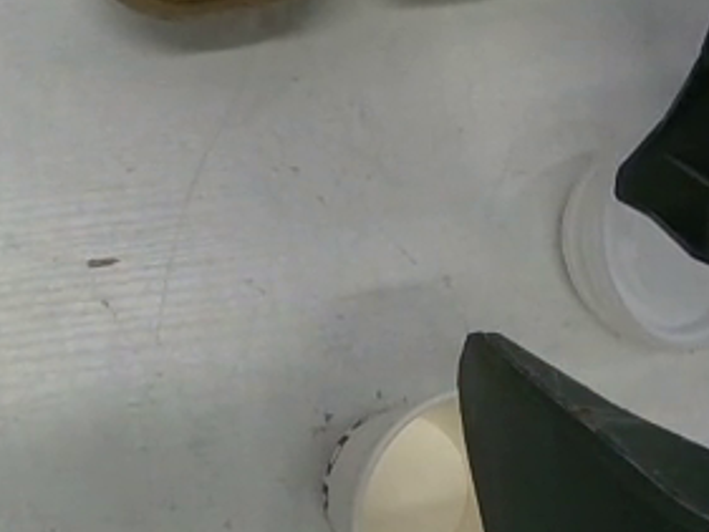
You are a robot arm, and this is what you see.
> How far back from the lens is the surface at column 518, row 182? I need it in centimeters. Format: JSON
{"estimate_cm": 44.7}
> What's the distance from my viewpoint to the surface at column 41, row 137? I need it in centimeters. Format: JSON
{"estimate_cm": 39.9}
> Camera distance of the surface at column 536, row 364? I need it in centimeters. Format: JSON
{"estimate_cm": 12.9}
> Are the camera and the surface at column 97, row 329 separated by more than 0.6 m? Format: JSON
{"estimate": false}
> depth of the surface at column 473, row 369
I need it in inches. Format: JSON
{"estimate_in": 5.7}
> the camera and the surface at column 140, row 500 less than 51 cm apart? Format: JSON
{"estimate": true}
